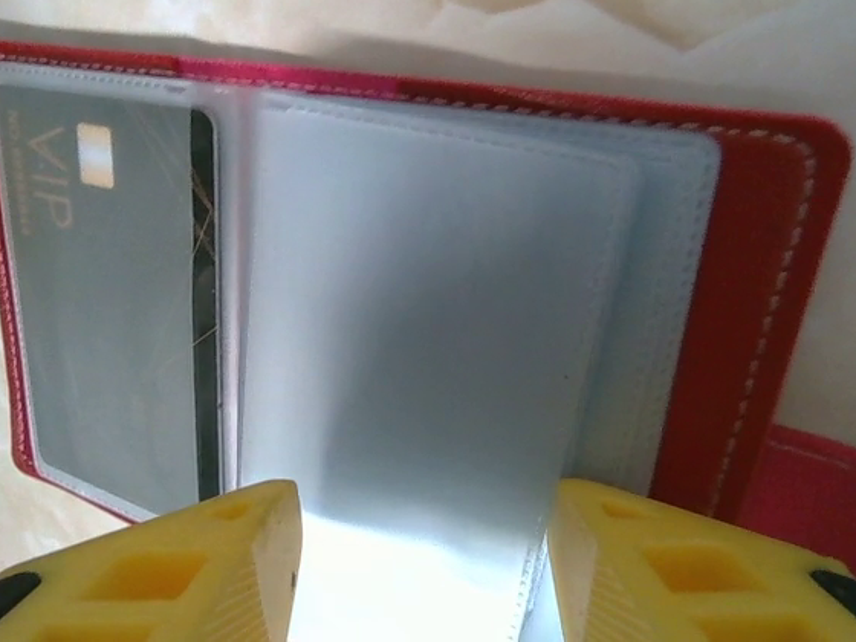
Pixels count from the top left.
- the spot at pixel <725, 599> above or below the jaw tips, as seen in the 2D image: below
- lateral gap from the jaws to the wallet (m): left: 0.001
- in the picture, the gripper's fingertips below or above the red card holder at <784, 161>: below
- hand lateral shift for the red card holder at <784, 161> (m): right: 0.043
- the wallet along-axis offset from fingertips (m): 0.013
